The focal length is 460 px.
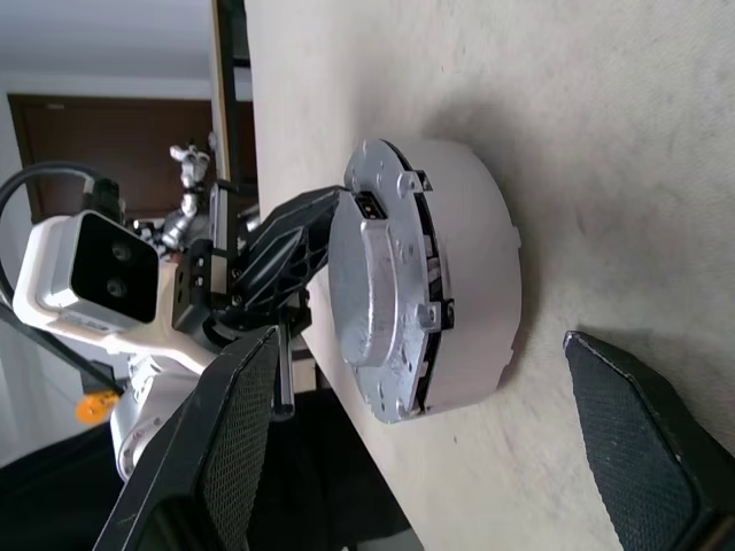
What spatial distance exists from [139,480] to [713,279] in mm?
96

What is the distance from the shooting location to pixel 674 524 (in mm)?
64

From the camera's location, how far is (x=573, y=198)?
0.101 m

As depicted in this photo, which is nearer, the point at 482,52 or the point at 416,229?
the point at 416,229

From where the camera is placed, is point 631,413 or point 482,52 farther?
point 482,52

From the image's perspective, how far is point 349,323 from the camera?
0.404 feet

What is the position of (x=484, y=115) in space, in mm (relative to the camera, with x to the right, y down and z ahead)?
(36, -47, 132)

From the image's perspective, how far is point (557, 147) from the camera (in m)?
0.104

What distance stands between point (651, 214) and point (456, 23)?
0.304 feet

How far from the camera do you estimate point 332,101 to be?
10.81 inches

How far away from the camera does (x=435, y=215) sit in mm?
103

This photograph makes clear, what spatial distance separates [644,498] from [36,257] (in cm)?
19.4

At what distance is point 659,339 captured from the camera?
3.42 inches

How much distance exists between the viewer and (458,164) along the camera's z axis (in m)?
0.107

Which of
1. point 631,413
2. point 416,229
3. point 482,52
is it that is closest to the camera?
point 631,413

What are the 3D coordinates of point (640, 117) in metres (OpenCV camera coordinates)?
(0.053, -0.030, 0.084)

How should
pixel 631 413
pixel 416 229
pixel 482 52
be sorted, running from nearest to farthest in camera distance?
1. pixel 631 413
2. pixel 416 229
3. pixel 482 52

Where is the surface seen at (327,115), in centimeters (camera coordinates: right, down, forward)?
(-2.0, -10.1, 28.5)

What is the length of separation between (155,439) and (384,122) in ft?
0.565

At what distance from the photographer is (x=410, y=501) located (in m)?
0.219

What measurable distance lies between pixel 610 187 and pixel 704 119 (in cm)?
2.1

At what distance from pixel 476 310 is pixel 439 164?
35 millimetres
